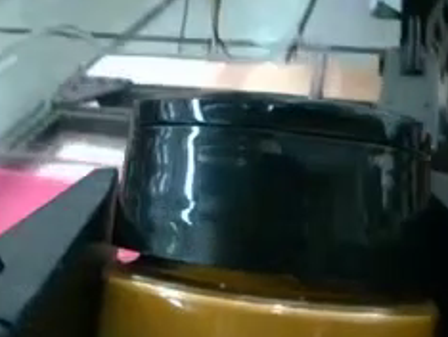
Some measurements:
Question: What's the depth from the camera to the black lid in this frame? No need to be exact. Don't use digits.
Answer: Seventy-seven millimetres

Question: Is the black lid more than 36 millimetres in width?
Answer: No

